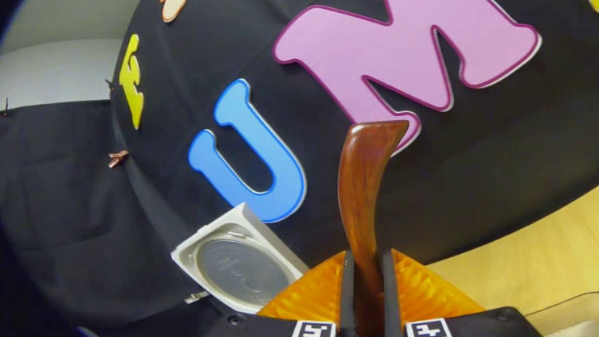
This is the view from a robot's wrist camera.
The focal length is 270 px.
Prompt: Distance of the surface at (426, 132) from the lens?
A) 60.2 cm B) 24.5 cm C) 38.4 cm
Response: C) 38.4 cm

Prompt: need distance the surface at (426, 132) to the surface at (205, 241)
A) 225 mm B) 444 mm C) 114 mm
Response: B) 444 mm

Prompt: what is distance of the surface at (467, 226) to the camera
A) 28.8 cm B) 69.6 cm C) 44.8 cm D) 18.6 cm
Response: C) 44.8 cm

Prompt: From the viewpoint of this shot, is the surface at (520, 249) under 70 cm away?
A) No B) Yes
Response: B) Yes

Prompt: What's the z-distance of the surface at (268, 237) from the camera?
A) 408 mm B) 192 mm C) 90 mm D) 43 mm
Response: A) 408 mm

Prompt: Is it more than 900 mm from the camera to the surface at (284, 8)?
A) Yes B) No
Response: B) No

